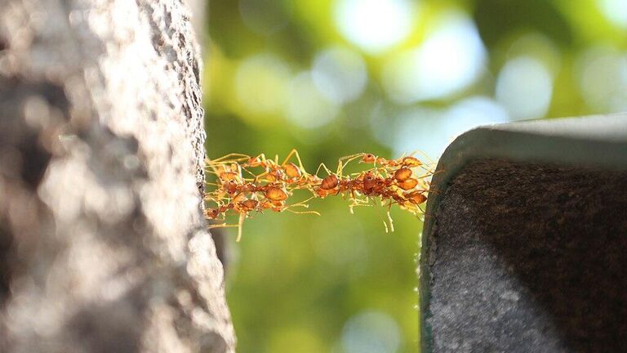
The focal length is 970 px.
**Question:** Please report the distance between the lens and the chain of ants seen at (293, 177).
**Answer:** 0.121 m

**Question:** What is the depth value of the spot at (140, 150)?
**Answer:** 0.090 m

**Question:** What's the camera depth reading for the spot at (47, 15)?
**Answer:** 0.090 m

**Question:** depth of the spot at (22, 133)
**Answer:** 0.087 m

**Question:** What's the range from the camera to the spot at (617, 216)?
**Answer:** 0.096 m

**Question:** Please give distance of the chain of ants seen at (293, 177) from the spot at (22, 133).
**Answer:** 0.041 m

